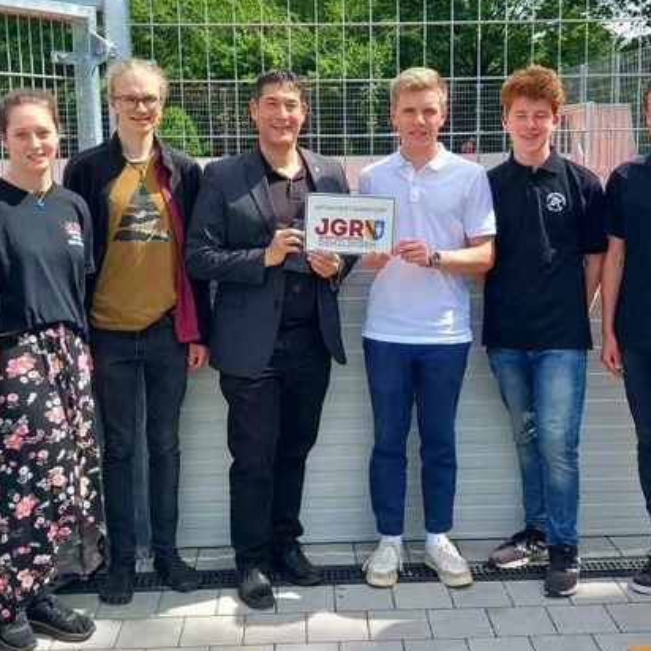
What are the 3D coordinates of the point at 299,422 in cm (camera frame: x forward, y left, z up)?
(393, 10, -38)

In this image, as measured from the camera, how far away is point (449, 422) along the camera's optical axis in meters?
3.94

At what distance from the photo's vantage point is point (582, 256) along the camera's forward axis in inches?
152

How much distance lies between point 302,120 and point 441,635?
197 centimetres

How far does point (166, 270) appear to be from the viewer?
3.74 m

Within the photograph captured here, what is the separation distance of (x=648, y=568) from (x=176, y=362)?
2042 millimetres

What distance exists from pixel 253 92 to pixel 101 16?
92cm

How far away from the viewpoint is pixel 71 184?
3.72 meters

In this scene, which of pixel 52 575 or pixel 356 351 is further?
pixel 356 351

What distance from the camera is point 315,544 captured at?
4.44m

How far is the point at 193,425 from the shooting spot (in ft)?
14.1

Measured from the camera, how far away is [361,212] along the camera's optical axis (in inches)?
140

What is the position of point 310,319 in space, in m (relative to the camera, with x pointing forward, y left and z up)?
(3.79, 0.06, 0.02)

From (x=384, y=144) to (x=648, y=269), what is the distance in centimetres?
132

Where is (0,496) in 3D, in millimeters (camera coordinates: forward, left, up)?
(3455, 1121, -591)

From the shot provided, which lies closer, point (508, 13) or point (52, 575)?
point (52, 575)

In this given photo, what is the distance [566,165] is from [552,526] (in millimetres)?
1451

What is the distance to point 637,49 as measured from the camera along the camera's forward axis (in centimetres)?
442

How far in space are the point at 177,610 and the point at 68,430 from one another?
0.86m

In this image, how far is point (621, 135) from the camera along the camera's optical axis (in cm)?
441
